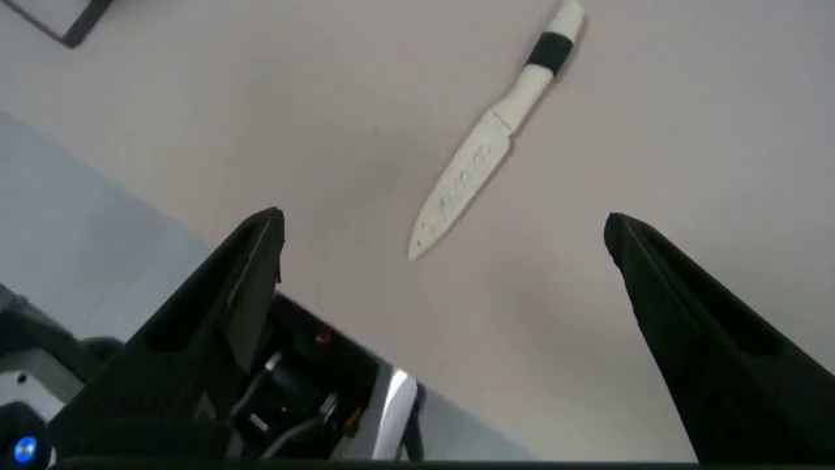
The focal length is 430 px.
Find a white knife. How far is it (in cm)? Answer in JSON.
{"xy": [483, 150], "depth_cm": 28.7}
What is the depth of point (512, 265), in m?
0.278
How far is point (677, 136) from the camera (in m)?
0.276
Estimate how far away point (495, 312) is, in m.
0.276
